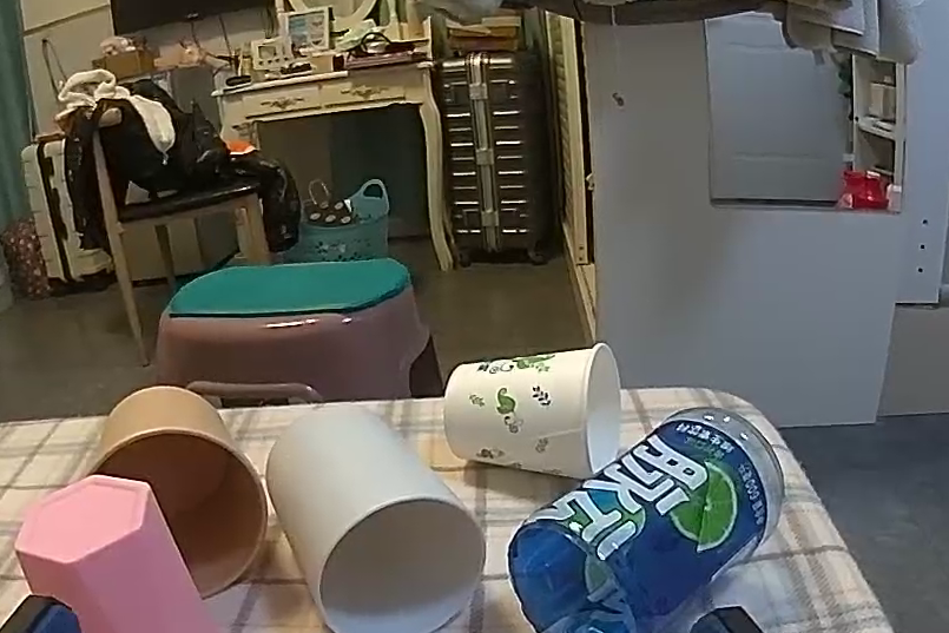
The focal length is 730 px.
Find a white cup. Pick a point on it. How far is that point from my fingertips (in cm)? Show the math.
Where the fingertips would meet: pixel (393, 595), depth ≈ 12.9 cm
White cup: pixel (390, 553), depth ≈ 29.1 cm
Forward = object depth - fingertip depth = 29.1 - 12.9 = 16.2 cm
Right of the fingertips ≈ 0.0 cm
Down from the fingertips ≈ 2.8 cm
Distance = √(forward² + right² + down²) = √(16.2² + 0.0² + 2.8²) = 16.4 cm
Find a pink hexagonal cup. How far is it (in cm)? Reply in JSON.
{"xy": [96, 548], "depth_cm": 21.0}
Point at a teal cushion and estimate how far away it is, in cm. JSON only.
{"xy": [267, 288], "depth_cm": 90.4}
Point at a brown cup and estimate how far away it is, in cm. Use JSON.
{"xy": [162, 436], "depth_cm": 29.9}
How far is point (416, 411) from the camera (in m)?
0.46
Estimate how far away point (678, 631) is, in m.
0.27
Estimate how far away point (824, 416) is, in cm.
127.6
